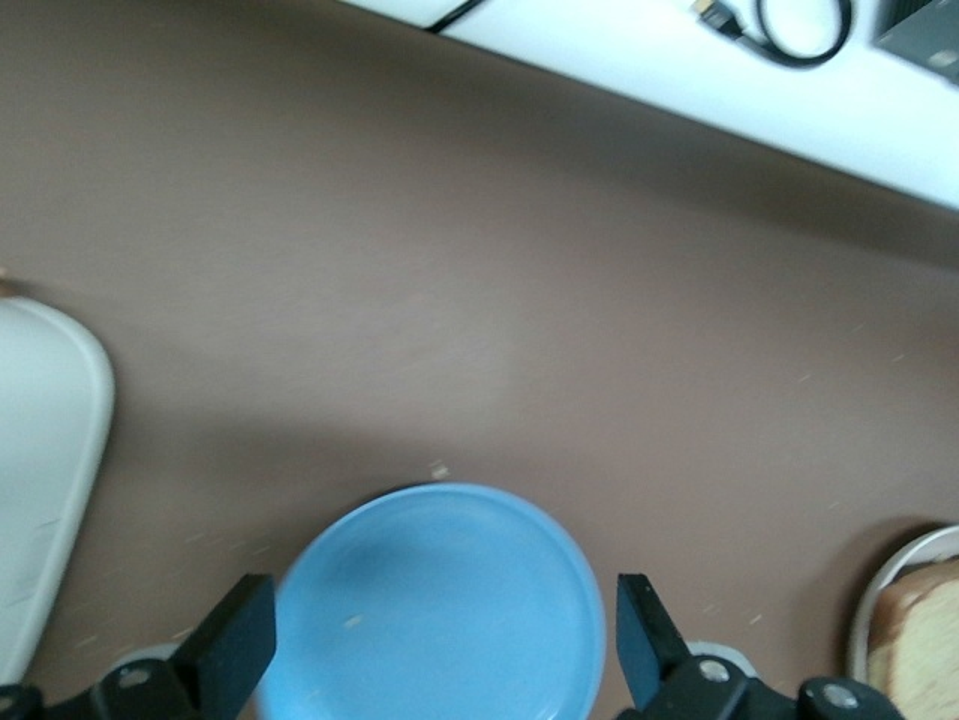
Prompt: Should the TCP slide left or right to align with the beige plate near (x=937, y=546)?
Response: Right

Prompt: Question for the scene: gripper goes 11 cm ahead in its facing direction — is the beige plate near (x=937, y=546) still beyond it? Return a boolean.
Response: True

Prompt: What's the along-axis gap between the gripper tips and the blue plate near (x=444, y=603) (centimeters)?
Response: 18.3 cm

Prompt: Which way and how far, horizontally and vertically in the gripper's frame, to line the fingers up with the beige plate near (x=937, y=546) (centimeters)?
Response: Right 34.4 cm; down 9.3 cm

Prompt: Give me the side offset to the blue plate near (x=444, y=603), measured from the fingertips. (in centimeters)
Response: Left 1.5 cm

